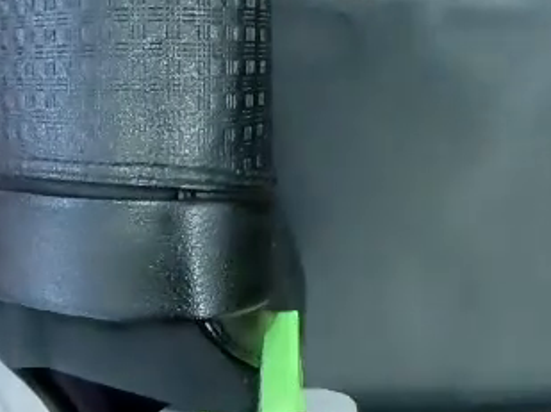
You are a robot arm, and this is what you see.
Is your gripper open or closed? I can't tell whether my gripper is open or closed, because too little of it is clearly visible.
camera to the spot located at column 98, row 9 distance pls
Roughly is fine. Use a full sentence. The spot located at column 98, row 9 sits 10 centimeters from the camera.
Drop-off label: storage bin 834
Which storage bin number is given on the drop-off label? The drop-off label gives storage bin 834.
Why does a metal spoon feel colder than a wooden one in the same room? Metal conducts heat away from your hand faster than wood does, so it feels colder even at the same temperature.
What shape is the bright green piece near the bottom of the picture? A narrow, upright strip
What is the true 3D distance from point column 452, row 371 to the spot located at column 98, row 9? Roughly is fine. Use a full sentence. In the real scene, point column 452, row 371 and the spot located at column 98, row 9 are separated by 23 centimeters, point to point.
Camera-to-point column 548, row 289 range? Roughly is fine. Use a full sentence. Point column 548, row 289 lies at roughly 25 centimeters from the camera.
Estimate how far from the lens point column 305, row 354 is. Roughly is fine. Use a full sentence. Seen from the camera, point column 305, row 354 lies at a depth of 27 centimeters.
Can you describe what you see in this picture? A large black object with a textured, grid-like pattern on its upper part and a smoother band below fills the left side, with a bright green strip at the bottom and a plain, blurry dark grey surface on the right.
